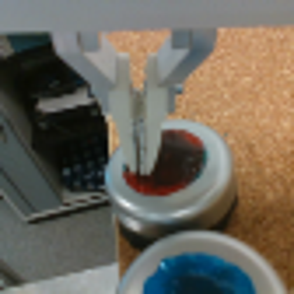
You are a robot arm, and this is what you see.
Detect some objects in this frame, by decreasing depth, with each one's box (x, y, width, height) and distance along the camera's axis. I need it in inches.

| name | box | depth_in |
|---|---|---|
| black keyboard | [63, 136, 45, 56] | 71.1 |
| silver metal jar | [105, 119, 133, 123] | 6.6 |
| white bowl | [119, 231, 168, 63] | 5.5 |
| blue plastic bag | [144, 252, 112, 42] | 5.4 |

